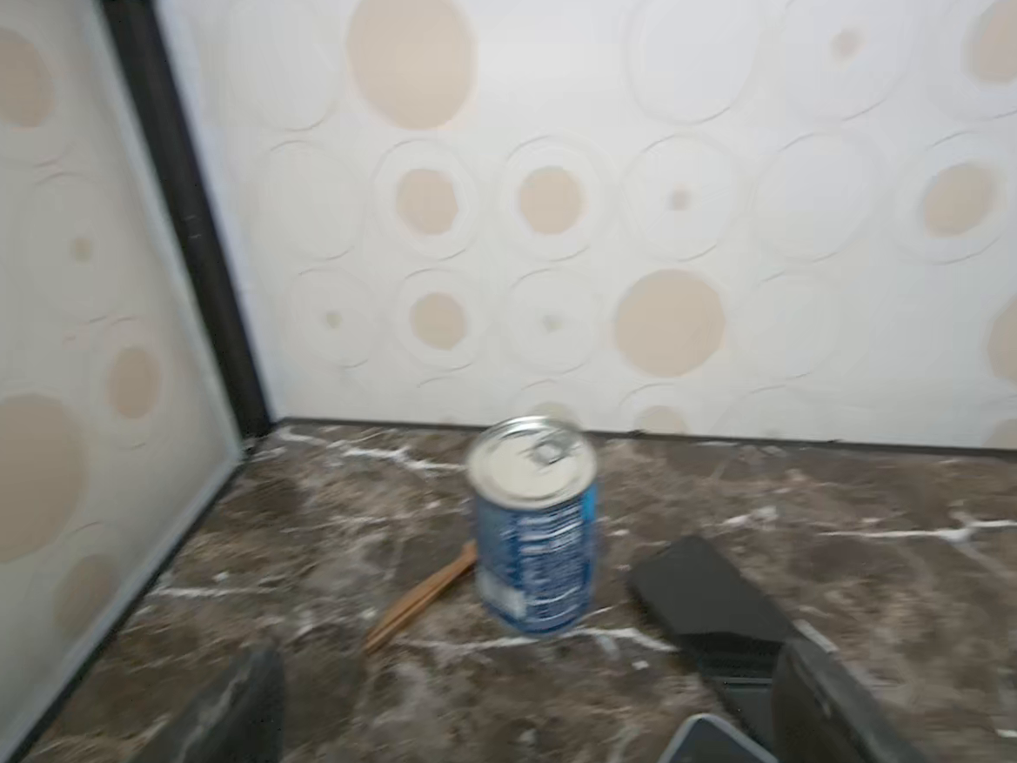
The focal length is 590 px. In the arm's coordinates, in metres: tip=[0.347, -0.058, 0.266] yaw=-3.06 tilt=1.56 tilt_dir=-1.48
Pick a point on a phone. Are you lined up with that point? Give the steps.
Phone: at (718, 616)
Where the gripper would land, going straight down: below the picture
Error right in the picture ≈ 0.126 m
Error up in the picture ≈ 0.210 m
Picture right, in the arm's axes = (cos(yaw), sin(yaw)) = (cos(-3.06), sin(-3.06)) = (-0.997, -0.082)
Picture up, in the arm's axes = (-sin(yaw), cos(yaw)) = (0.082, -0.997)
Move = error right · picture right + error up · picture up = 0.126 · (-0.997, -0.082) + 0.210 · (0.082, -0.997) = (-0.108, -0.220) m
Target = tip + move = (0.347, -0.058) + (-0.108, -0.220) = (0.239, -0.278) m
Length of the move = √((-0.108)² + (-0.220)²) = 0.245 m
Lined up (within 0.02 m)? 0.245 ≥ 0.02, so no
